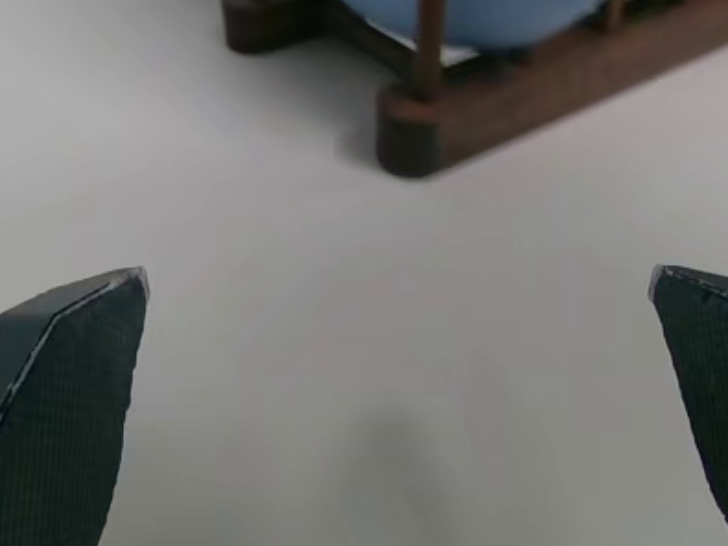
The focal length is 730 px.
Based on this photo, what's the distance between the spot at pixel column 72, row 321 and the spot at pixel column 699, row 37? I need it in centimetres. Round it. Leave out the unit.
26

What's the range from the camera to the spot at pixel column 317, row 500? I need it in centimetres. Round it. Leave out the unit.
13

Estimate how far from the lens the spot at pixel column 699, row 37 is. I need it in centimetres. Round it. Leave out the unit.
26

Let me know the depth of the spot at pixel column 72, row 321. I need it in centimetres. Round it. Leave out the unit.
8

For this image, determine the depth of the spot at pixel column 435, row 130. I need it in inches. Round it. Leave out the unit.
8

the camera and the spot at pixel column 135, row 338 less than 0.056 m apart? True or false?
false

